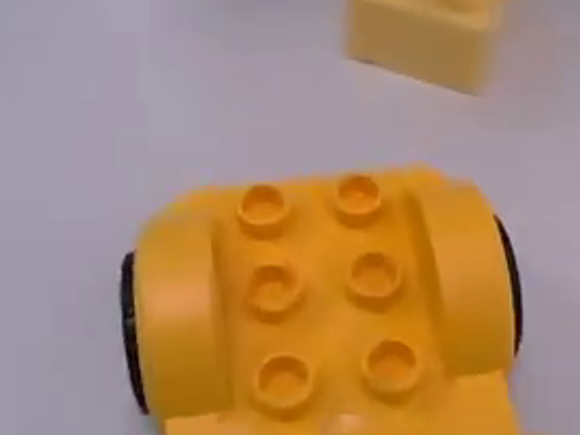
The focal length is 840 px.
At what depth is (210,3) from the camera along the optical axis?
0.672 feet

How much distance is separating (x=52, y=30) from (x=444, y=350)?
12.5 cm

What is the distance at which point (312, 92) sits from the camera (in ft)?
0.612

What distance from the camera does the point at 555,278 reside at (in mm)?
156

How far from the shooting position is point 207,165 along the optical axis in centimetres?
17.6

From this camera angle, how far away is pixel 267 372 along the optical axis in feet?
0.407

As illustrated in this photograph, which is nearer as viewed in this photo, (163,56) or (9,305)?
(9,305)

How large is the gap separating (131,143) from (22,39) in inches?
1.65

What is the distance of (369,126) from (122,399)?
7.5cm

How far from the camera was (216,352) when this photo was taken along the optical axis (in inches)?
4.72

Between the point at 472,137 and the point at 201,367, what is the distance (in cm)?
8.6

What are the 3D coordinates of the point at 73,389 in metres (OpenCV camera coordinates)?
(-0.036, 0.029, 0.148)

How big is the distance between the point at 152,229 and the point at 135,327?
1.5cm

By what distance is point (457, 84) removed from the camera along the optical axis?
0.603ft

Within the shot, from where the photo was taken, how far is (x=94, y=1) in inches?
8.11

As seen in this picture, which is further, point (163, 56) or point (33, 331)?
point (163, 56)

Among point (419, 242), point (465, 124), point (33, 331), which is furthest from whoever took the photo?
point (465, 124)

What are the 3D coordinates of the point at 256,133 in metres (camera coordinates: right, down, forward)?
(-0.006, -0.018, 0.180)

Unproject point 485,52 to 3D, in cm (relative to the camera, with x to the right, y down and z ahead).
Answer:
(4.2, -3.5, 17.5)

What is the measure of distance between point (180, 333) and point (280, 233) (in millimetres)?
27

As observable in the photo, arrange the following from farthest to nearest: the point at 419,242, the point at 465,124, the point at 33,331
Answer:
the point at 465,124
the point at 33,331
the point at 419,242

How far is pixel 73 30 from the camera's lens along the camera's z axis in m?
0.200

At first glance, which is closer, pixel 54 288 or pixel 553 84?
pixel 54 288
